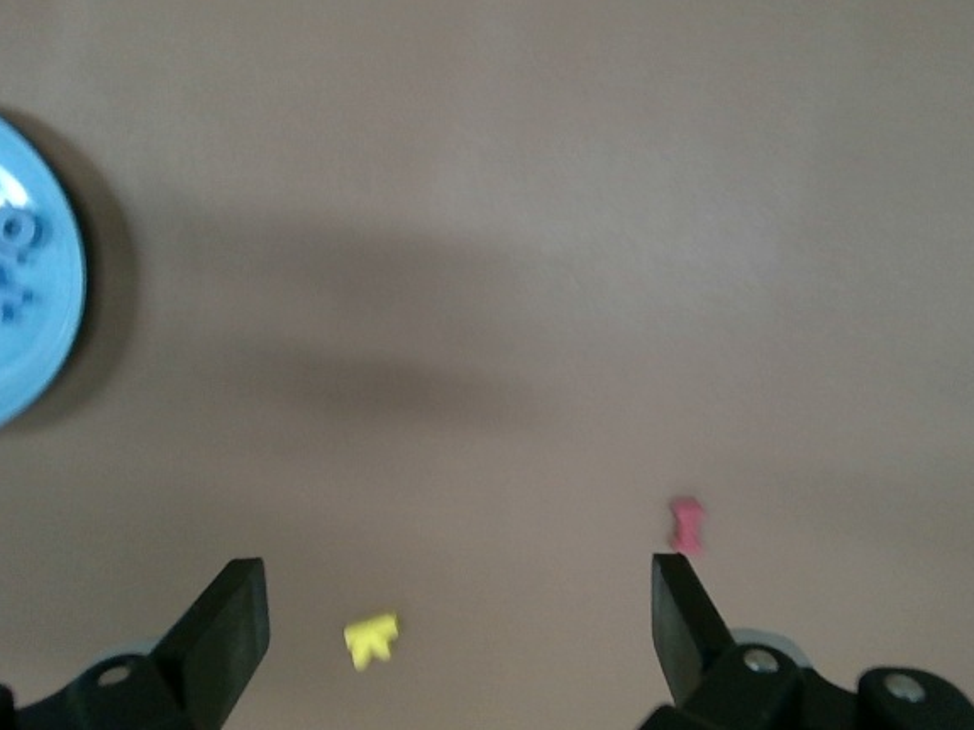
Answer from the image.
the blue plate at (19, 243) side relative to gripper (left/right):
Left
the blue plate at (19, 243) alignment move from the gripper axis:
Left: 26.4 cm, up: 8.3 cm
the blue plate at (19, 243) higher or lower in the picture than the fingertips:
Higher
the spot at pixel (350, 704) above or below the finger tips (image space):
Below
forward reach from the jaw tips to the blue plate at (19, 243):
22.1 cm
